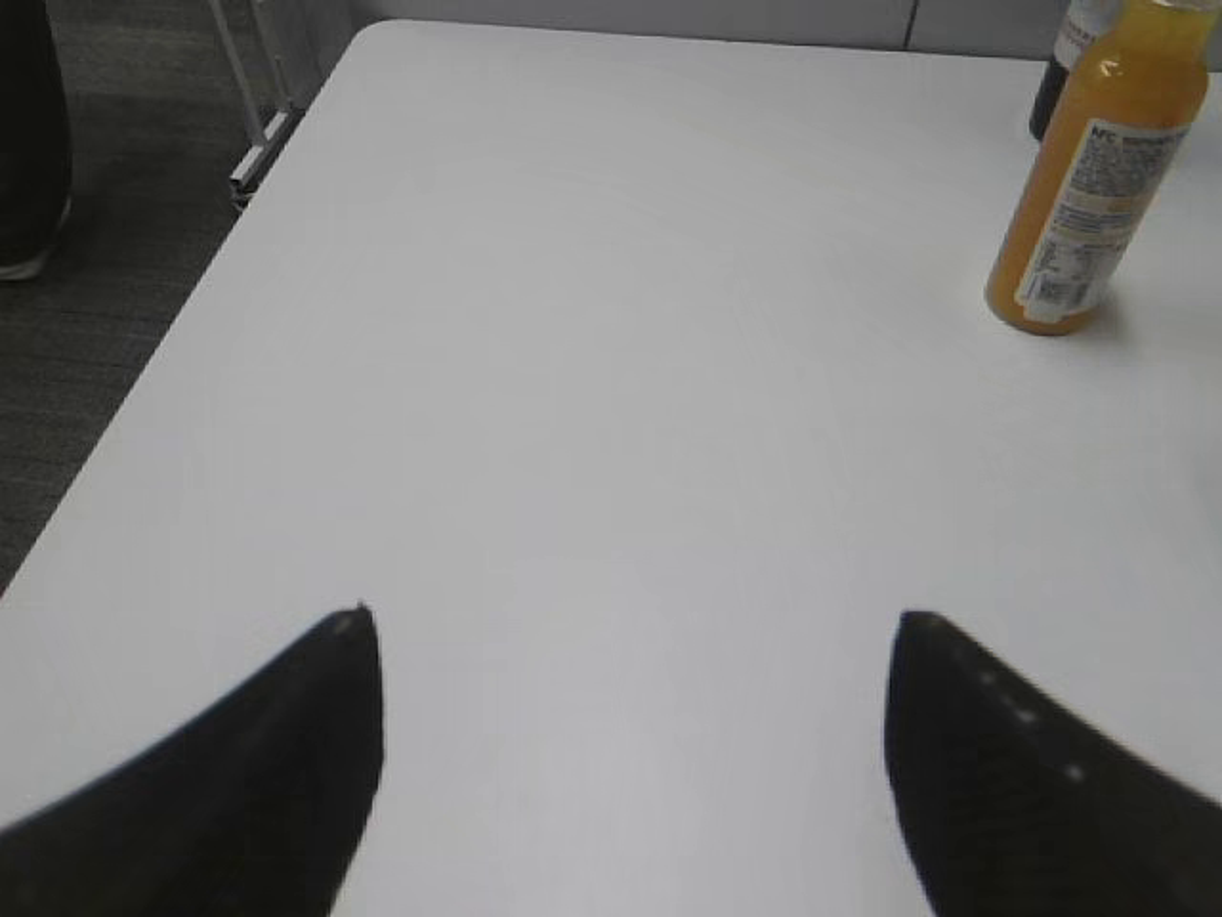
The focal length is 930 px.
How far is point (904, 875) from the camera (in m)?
0.323
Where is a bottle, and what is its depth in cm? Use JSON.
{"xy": [1135, 90], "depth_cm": 38.5}
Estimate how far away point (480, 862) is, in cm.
33.1
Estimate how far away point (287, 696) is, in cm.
9.4
